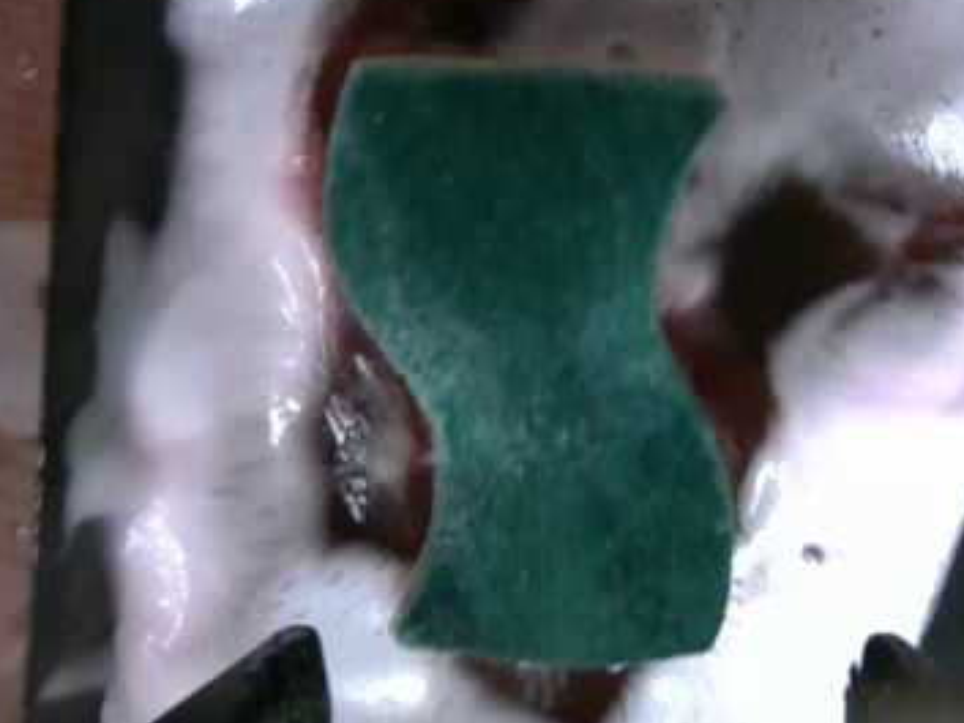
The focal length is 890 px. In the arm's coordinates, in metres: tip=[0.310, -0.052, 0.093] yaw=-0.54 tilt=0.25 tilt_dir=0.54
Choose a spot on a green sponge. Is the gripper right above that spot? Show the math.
Green sponge: at (533, 364)
Where the gripper would land: (537, 450)
Gap right in the picture ~ -0.001 m
Gap up in the picture ~ 0.017 m
Picture right, in the arm's axes = (cos(yaw), sin(yaw)) = (cos(-0.54), sin(-0.54)) = (0.858, -0.514)
Picture up, in the arm's axes = (-sin(yaw), cos(yaw)) = (0.514, 0.858)
Move = gap right * picture right + gap up * picture up = -0.001 * (0.858, -0.514) + 0.017 * (0.514, 0.858) = (0.008, 0.015) m
Target = tip + move = (0.310, -0.052) + (0.008, 0.015) = (0.318, -0.037) m
Distance to move = sqrt(0.008**2 + 0.015**2) = 0.017 m
Lined up (within 0.02 m)? 0.017 < 0.02, so yes
